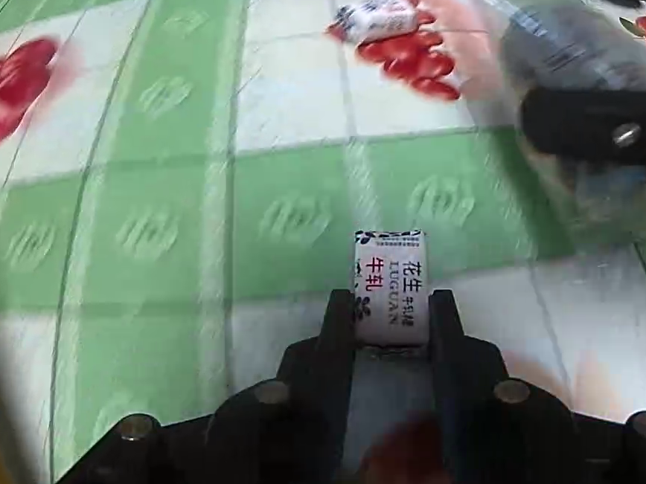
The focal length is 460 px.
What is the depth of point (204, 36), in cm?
20.6
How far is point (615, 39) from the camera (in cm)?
12.0
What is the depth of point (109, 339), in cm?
11.6
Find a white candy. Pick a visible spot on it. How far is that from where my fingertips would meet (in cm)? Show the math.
Where the fingertips would meet: pixel (390, 303), depth ≈ 13.1 cm
White candy: pixel (390, 291), depth ≈ 11.8 cm
Forward = object depth - fingertip depth = 11.8 - 13.1 = -1.3 cm
Right of the fingertips ≈ 0.0 cm
Down from the fingertips ≈ -0.7 cm
Distance = √(forward² + right² + down²) = √((-1.3)² + 0.0² + (-0.7)²) = 1.5 cm
